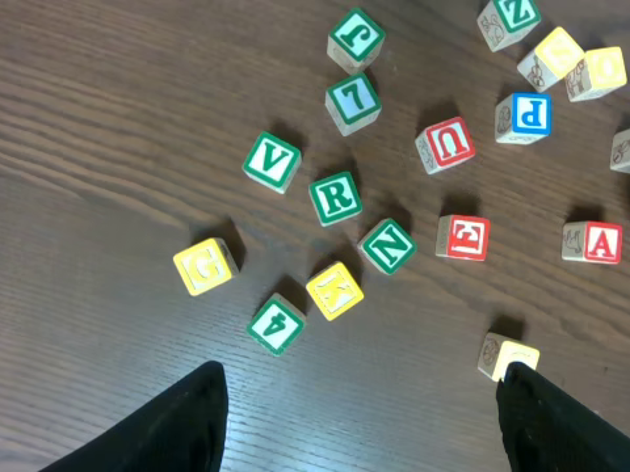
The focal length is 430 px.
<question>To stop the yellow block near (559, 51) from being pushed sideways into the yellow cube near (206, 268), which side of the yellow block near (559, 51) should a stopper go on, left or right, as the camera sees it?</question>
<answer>Left.</answer>
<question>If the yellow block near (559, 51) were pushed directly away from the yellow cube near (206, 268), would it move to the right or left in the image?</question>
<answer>Right.</answer>
